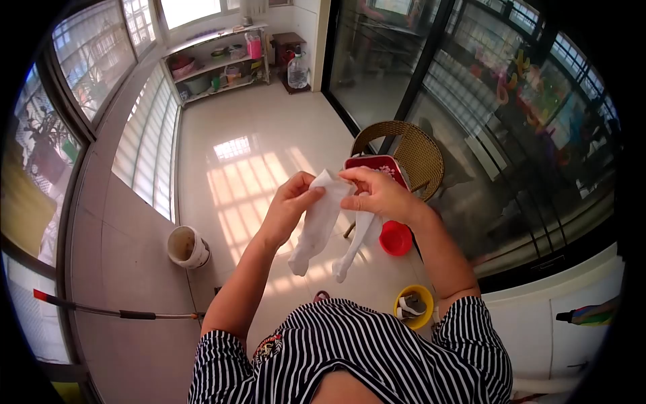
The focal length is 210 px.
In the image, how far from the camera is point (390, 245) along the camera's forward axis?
137.3cm

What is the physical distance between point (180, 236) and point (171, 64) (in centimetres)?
167.2

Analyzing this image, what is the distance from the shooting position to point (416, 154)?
3.538 ft

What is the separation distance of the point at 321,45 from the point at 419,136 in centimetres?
135.3

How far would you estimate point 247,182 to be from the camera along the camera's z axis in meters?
1.60

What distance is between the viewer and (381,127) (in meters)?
1.13

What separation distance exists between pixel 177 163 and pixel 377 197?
2020mm

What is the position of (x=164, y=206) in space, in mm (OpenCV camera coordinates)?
(-1166, -19, 1297)

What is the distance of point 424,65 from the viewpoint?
80.8cm

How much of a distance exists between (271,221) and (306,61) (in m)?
2.17

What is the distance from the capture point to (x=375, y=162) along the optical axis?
1.24m

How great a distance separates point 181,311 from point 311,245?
133.5cm

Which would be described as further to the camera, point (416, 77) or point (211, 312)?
point (416, 77)

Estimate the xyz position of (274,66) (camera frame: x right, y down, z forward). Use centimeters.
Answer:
(-47.5, -170.3, 201.2)

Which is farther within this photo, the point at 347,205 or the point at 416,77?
the point at 416,77

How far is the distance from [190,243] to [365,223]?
4.723 feet

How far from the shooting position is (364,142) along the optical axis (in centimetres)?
120.2

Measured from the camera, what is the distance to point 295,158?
66.72 inches

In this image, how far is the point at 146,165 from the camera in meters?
1.09

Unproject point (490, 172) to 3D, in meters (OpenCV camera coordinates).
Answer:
(1.881, -0.389, 1.585)
